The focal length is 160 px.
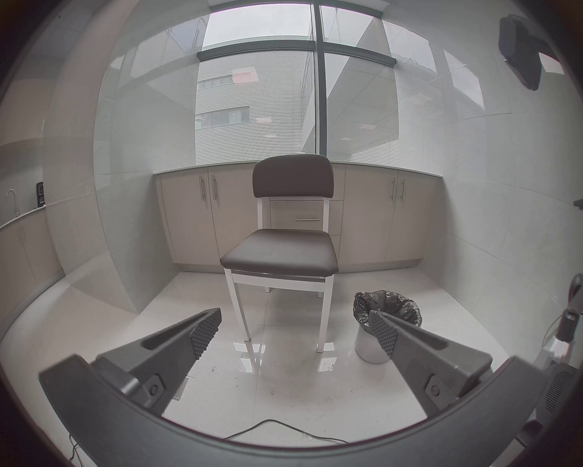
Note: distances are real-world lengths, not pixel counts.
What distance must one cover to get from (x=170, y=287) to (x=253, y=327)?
28.21 inches

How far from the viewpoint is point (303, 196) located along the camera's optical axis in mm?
740

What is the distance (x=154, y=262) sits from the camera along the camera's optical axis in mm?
859

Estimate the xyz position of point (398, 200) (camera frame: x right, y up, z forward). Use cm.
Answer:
(72.2, 22.1, 93.5)

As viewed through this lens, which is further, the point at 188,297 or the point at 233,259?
the point at 188,297

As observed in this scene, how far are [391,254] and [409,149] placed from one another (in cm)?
101.1

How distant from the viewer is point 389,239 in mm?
1031

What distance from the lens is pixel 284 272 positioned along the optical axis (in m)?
0.450

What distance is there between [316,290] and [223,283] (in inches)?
32.30

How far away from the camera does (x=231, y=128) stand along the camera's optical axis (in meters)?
1.216

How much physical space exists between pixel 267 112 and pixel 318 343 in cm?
165.9

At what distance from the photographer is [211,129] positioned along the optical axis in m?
1.210

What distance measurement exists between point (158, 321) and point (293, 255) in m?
0.872

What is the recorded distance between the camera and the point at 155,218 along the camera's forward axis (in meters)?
0.868

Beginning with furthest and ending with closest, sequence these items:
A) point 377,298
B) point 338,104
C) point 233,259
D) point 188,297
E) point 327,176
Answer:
point 338,104 → point 188,297 → point 327,176 → point 377,298 → point 233,259

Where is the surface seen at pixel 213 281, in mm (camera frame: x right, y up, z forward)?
(-568, -349, 1062)

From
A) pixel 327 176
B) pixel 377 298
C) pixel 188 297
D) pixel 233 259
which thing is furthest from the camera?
pixel 188 297

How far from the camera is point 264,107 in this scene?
1.159m

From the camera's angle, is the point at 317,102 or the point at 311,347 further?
the point at 317,102

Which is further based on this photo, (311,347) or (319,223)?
(319,223)

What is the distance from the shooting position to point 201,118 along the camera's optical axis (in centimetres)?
117.1

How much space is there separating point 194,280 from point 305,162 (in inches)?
43.31

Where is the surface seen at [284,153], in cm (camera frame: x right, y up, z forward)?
(-5.7, 69.4, 129.7)
